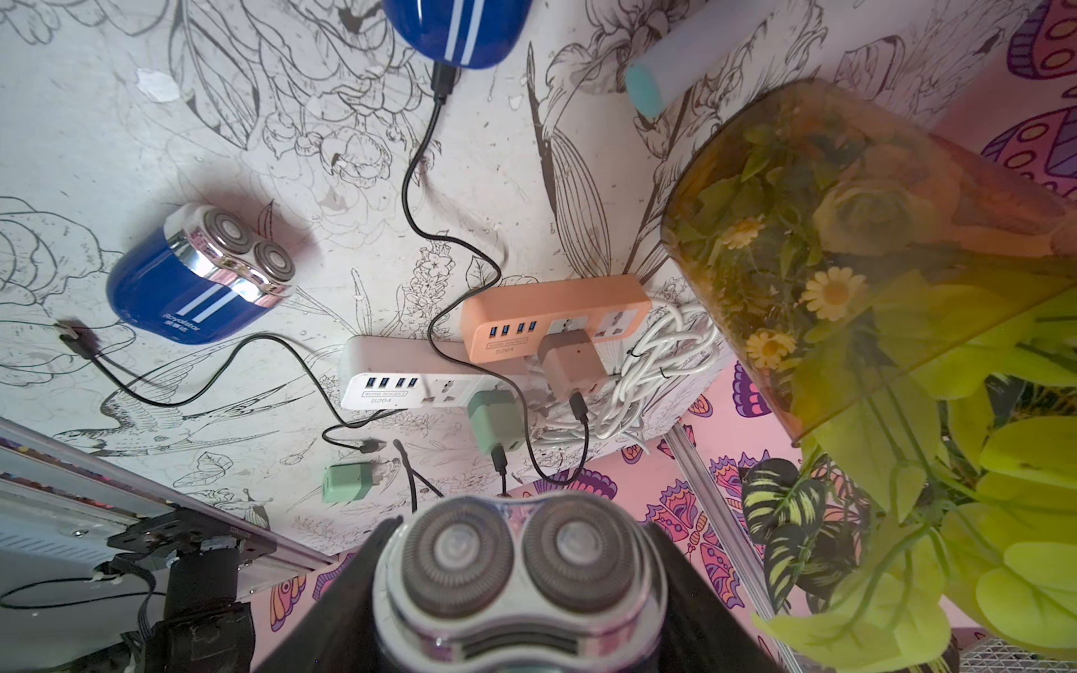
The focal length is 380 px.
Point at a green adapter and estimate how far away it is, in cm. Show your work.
Pixel: (495, 420)
Edges: (492, 389), (499, 456)
Apparent size = √((499 − 492)² + (456 − 389)²) = 67 px
True size ≈ 5.5 cm
Depth = focal length × true size / apparent size = 380 × 5.5 / 67 = 31.2 cm
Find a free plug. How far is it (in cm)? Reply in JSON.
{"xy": [73, 335], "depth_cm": 20.1}
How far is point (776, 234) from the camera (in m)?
0.21
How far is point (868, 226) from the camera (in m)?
0.19
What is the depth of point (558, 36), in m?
0.18
